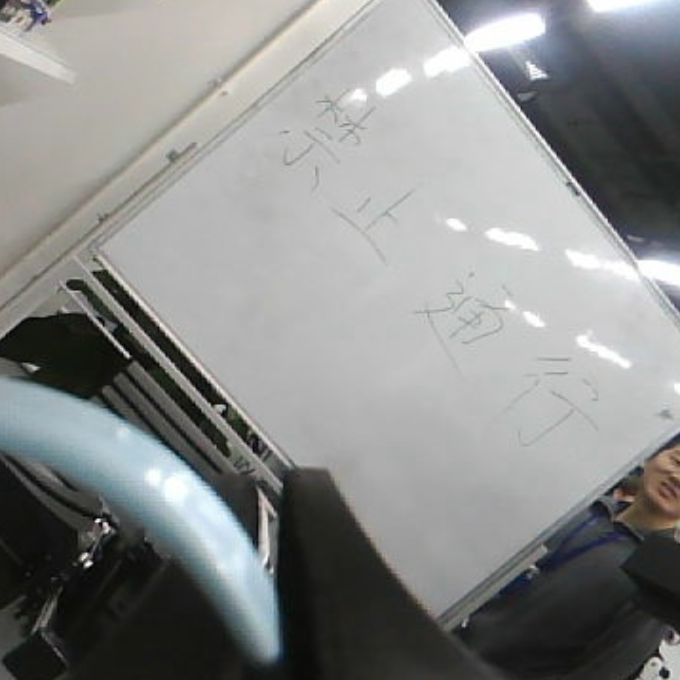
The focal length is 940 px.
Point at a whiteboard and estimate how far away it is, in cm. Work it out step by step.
Location: (380, 263)
Opposite edges: (251, 108), (573, 510)
Span in the image = sqrt((573 - 251)**2 + (510 - 108)**2) = 515 px
Real span ~ 114.6 cm
Distance from the camera = focal length * real span / span in the image = 940 * 114.6 / 515 = 209.2 cm
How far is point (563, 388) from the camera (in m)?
2.066
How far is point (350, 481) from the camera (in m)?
2.086
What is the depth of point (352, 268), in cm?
198.3
